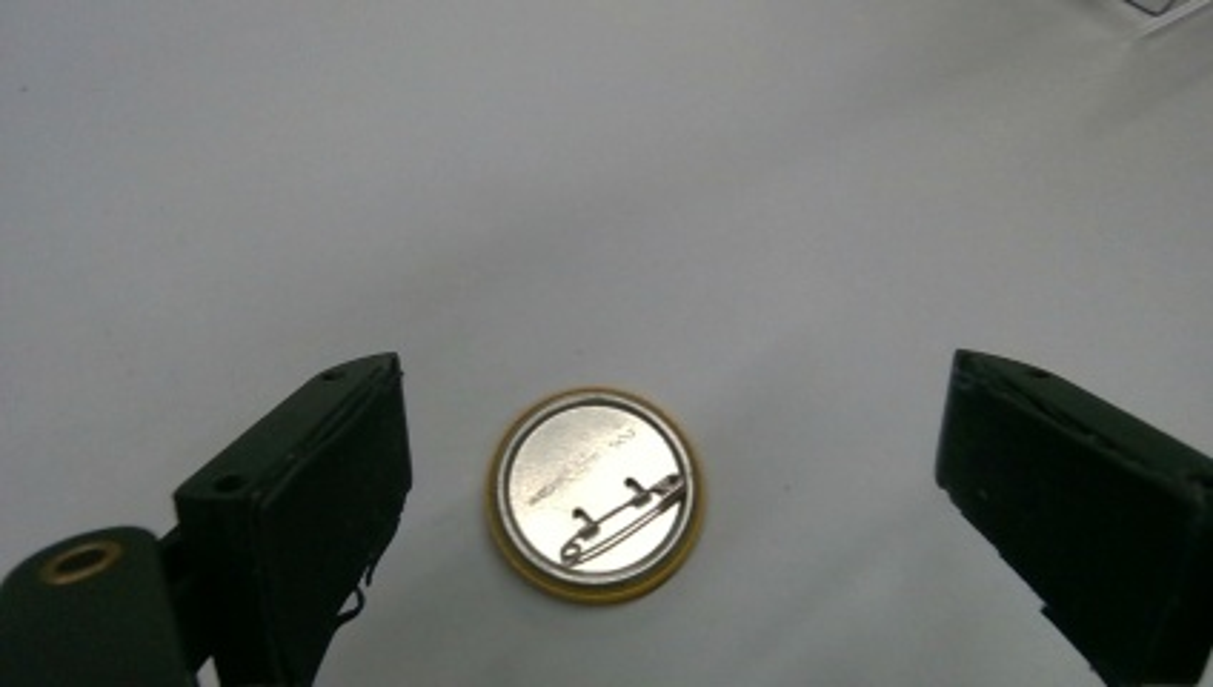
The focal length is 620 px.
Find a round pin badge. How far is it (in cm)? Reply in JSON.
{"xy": [596, 482], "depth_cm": 13.2}
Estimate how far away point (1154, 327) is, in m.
0.16
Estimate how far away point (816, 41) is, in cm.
21.8
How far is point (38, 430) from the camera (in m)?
0.14
